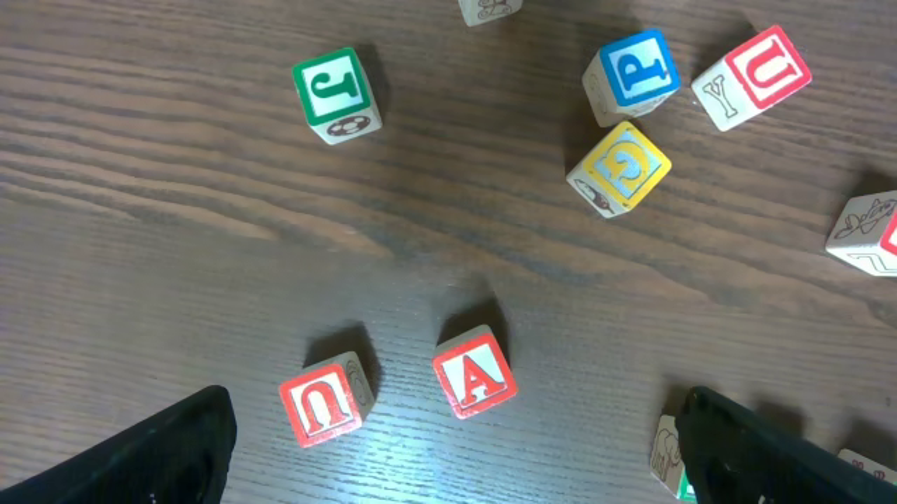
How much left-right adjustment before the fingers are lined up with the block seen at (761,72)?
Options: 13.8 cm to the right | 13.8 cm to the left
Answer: 13.8 cm to the right
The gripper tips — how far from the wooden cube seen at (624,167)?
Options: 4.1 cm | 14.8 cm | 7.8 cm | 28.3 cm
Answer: 14.8 cm
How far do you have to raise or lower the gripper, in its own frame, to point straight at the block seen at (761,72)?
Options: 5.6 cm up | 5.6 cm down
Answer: 5.6 cm up
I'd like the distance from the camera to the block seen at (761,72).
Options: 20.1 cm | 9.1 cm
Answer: 20.1 cm
